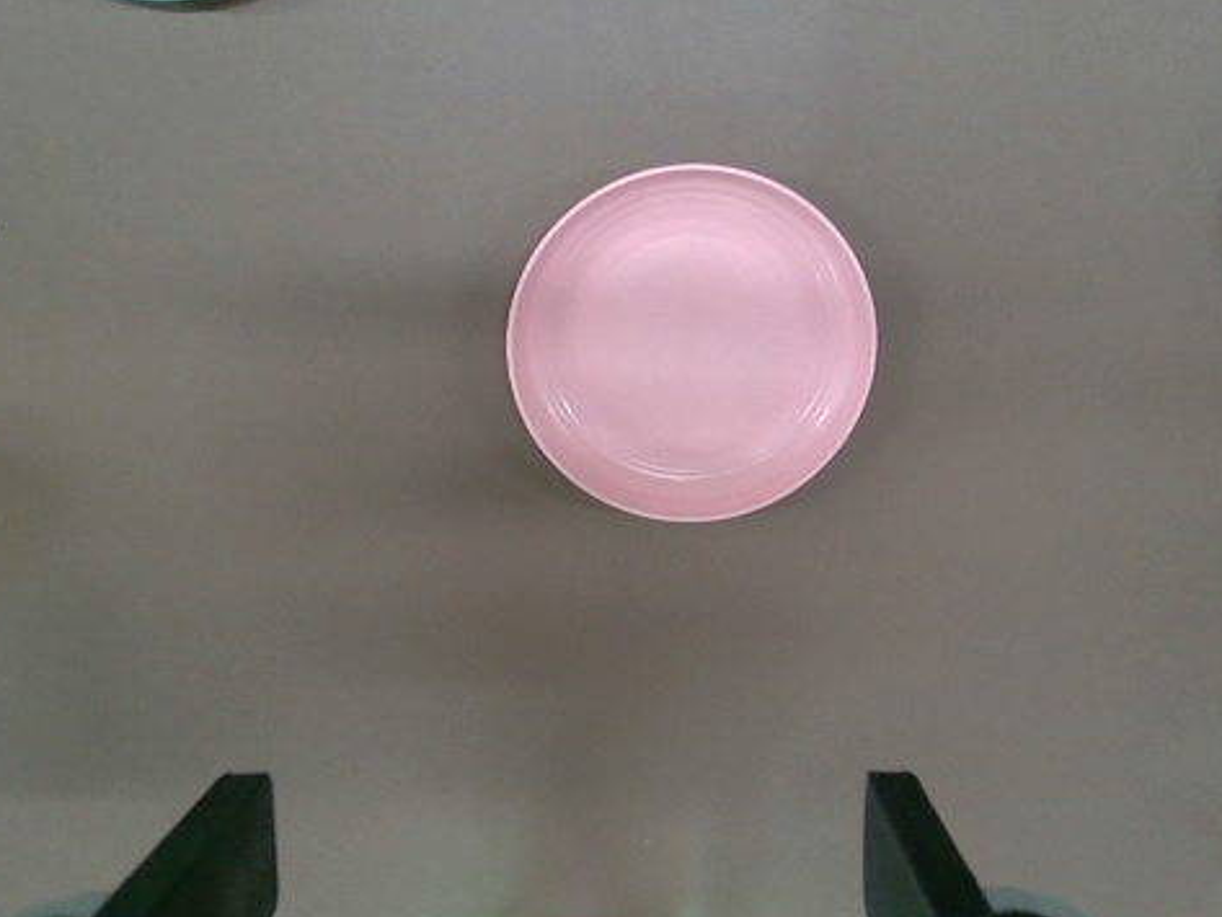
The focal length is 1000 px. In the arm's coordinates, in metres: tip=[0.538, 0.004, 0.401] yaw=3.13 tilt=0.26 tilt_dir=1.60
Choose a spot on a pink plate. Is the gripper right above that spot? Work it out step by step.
Pink plate: pixel (693, 308)
Going straight down, the gripper lands at: (606, 275)
Error right in the picture ≈ 0.048 m
Error up in the picture ≈ -0.019 m
Picture right, in the arm's axes = (cos(yaw), sin(yaw)) = (cos(3.13), sin(3.13)) = (-1.000, 0.012)
Picture up, in the arm's axes = (-sin(yaw), cos(yaw)) = (-0.012, -1.000)
Move = error right · picture right + error up · picture up = 0.048 · (-1.000, 0.012) + (-0.019) · (-0.012, -1.000) = (-0.048, 0.020) m
New position = tip + move = (0.538, 0.004) + (-0.048, 0.020) = (0.490, 0.024) m
Distance to move = √((-0.048)² + 0.020²) = 0.052 m
Lined up (within 0.02 m)? 0.052 ≥ 0.02, so no
